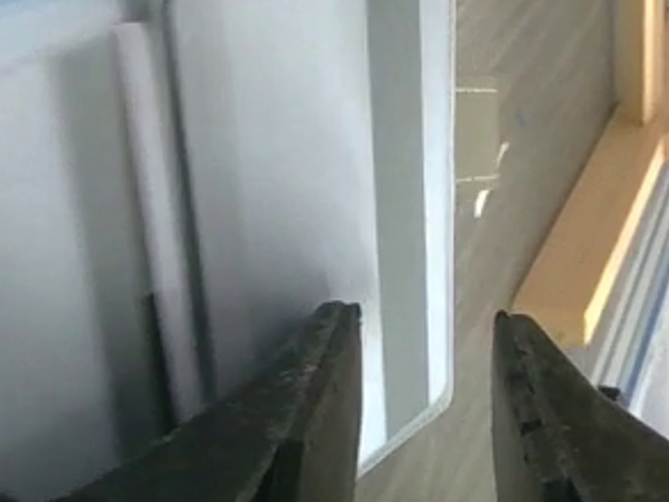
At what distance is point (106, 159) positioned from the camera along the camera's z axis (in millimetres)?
111

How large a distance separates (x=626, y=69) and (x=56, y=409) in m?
0.318

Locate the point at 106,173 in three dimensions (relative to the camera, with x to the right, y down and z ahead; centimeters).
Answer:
(-2.5, -0.9, 11.1)

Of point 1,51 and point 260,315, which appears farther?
point 260,315

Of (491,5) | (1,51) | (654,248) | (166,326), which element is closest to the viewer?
(1,51)

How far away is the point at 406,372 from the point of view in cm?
17.2

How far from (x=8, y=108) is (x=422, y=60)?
7.3 centimetres

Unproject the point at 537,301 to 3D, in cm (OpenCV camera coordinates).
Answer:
(6.0, 1.5, 28.9)

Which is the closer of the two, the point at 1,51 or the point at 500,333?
the point at 1,51

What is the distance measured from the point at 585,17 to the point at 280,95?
0.749 ft

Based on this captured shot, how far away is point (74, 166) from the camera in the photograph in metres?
0.108

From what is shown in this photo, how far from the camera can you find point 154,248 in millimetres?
120

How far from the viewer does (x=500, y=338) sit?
0.126 meters

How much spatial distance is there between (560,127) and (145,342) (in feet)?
0.737

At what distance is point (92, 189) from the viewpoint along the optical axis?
110mm

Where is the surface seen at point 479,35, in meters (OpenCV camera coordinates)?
(0.036, -0.053, 0.241)

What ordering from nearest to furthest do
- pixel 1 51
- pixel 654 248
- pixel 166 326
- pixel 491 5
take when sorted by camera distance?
pixel 1 51, pixel 166 326, pixel 491 5, pixel 654 248

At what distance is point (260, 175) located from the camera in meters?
0.133

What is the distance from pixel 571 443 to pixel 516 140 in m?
0.197

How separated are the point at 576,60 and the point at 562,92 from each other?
1.9cm

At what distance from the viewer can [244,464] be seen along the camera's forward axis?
0.088 metres

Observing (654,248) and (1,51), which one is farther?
(654,248)

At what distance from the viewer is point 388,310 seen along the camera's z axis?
16.6 cm
